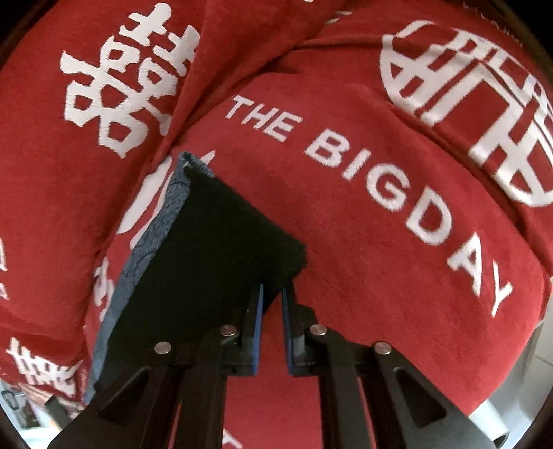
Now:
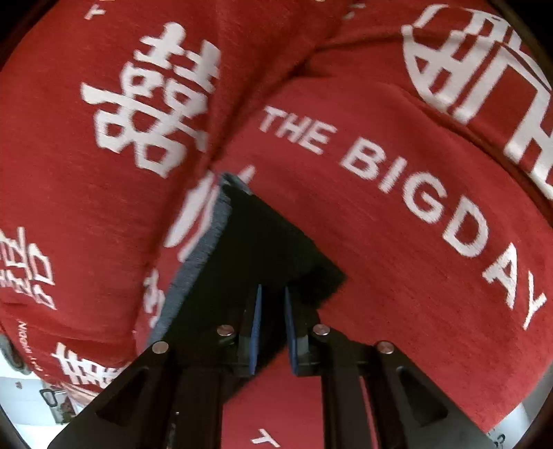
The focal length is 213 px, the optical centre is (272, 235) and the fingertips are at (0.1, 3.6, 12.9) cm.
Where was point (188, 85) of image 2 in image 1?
[163, 65]
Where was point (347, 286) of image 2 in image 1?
[310, 272]
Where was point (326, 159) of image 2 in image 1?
[289, 147]
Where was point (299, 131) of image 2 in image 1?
[265, 120]
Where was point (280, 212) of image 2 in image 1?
[243, 197]
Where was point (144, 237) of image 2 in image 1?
[97, 222]
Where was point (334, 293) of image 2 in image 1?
[295, 280]
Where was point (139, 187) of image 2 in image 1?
[97, 165]
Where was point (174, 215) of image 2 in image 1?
[128, 199]
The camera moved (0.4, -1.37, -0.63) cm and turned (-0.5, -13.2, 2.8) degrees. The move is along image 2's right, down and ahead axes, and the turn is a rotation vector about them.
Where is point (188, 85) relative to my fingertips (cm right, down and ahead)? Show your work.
In image 1: (163, 65)
Lens distortion: too large to triangulate
Depth ≈ 18.7 cm
Right of the camera ≈ -9.6 cm
Down from the camera ≈ -17.4 cm
From the fingertips = (right, down, depth) - fingertips = (-9.6, -17.4, 18.7) - (0.1, 3.6, 12.9) = (-9.7, -21.0, 5.8) cm
Between the fingers? no
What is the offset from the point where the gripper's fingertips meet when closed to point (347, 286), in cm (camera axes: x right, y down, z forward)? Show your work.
In image 1: (310, 272)
Lens distortion: too large to triangulate
Depth ≈ 13.4 cm
Right of the camera ≈ 5.1 cm
Down from the camera ≈ 3.4 cm
From the fingertips = (right, down, depth) - fingertips = (5.1, 3.4, 13.4) - (0.1, 3.6, 12.9) = (5.0, -0.2, 0.5) cm
Between the fingers? maybe
